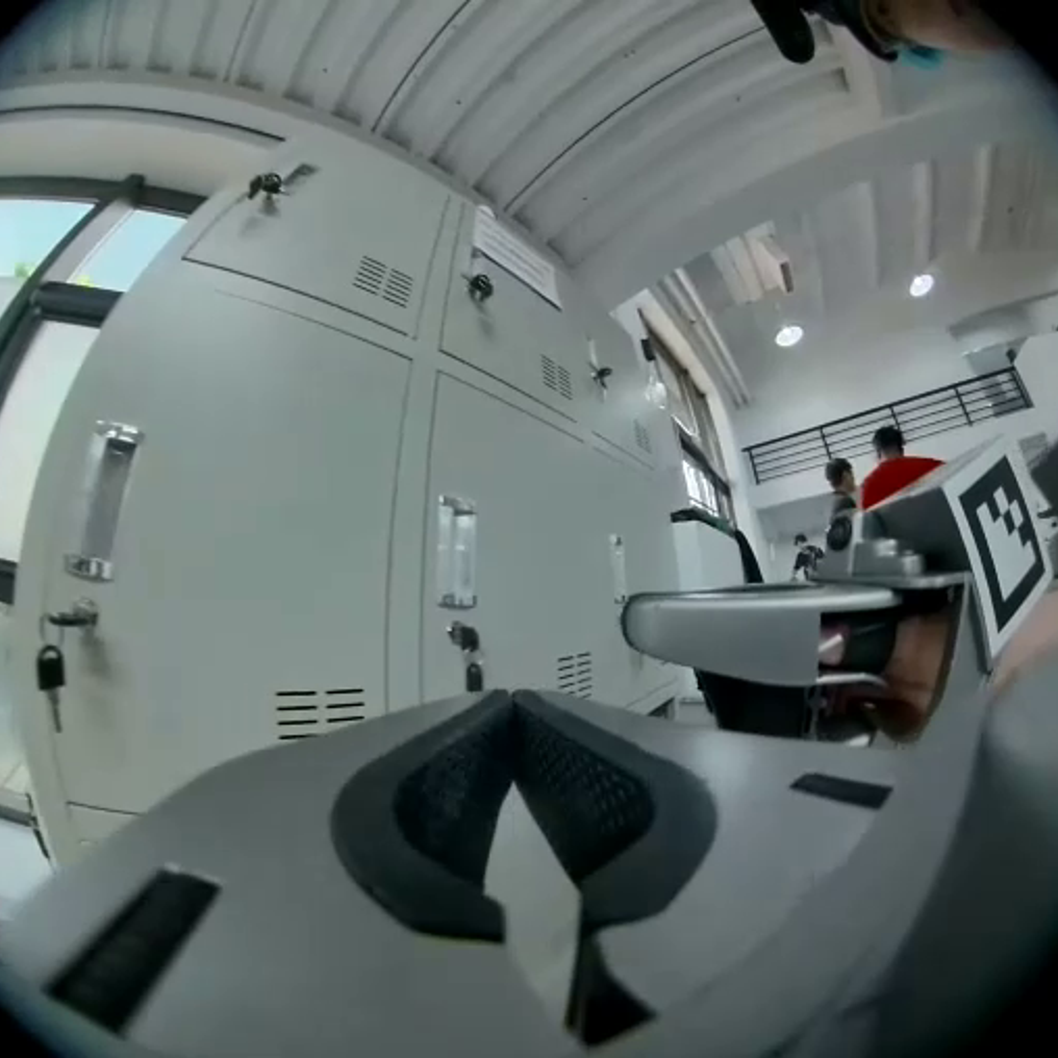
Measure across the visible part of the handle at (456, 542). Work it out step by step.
True size ≈ 10.9 cm
Edges: (455, 609), (458, 496)
Apparent size = √((458 − 455)² + (609 − 496)²) = 113 px
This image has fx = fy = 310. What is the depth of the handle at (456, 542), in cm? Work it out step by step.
Distance = focal length × true size ÷ apparent size = 310 × 10.9 ÷ 113 = 29.9 cm
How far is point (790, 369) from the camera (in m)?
4.315
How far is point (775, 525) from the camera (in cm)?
497.3
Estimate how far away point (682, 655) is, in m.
0.104
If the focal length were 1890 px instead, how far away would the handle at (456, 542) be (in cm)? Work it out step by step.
Distance = focal length × true size ÷ apparent size = 1890 × 10.9 ÷ 113 = 182.3 cm
